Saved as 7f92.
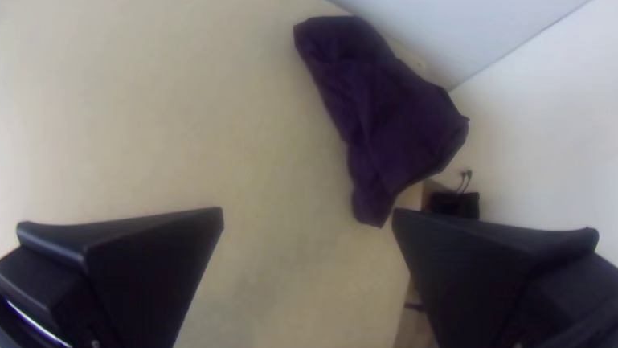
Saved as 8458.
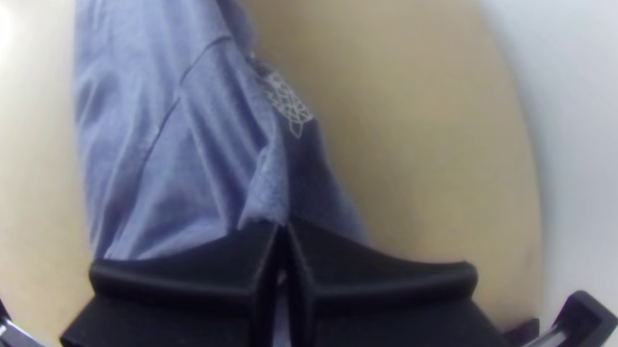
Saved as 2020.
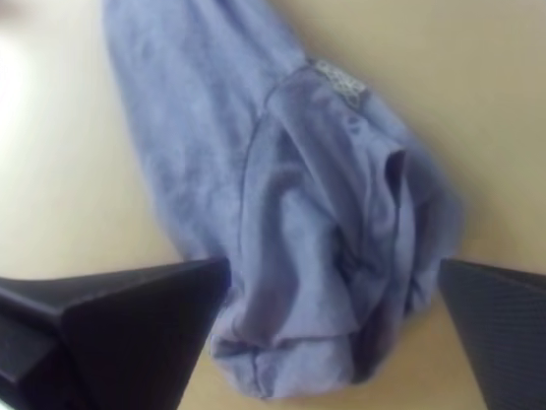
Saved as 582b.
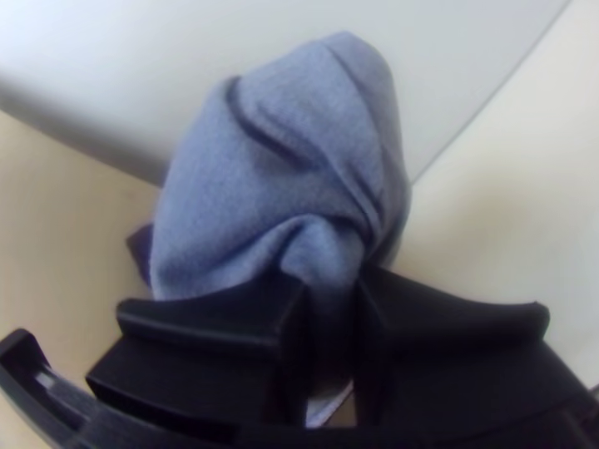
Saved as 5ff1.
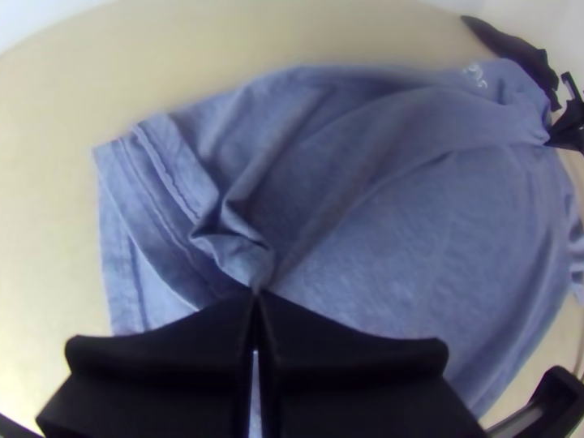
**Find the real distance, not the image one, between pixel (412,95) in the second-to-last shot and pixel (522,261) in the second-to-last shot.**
Approximately 402 mm

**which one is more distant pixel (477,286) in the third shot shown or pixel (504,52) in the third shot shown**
Pixel (504,52) in the third shot shown

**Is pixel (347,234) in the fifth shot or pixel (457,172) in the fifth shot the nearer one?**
Pixel (347,234) in the fifth shot

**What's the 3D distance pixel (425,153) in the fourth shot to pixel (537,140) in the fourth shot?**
Approximately 280 mm

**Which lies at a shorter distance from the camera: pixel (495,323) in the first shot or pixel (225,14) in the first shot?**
Pixel (495,323) in the first shot

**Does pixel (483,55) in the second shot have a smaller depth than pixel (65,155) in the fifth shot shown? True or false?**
False

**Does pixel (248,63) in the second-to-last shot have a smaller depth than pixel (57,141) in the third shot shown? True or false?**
False

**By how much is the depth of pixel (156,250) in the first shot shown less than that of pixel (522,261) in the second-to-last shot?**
342 mm

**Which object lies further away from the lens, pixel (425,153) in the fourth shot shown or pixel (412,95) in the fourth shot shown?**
Pixel (425,153) in the fourth shot shown

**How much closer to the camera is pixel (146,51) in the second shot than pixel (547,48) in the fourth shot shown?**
201 mm

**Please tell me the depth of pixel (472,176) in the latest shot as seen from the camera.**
Approximately 218 mm

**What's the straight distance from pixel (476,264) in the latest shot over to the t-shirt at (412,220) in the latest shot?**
Approximately 70 mm

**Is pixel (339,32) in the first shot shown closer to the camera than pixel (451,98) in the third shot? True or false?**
False

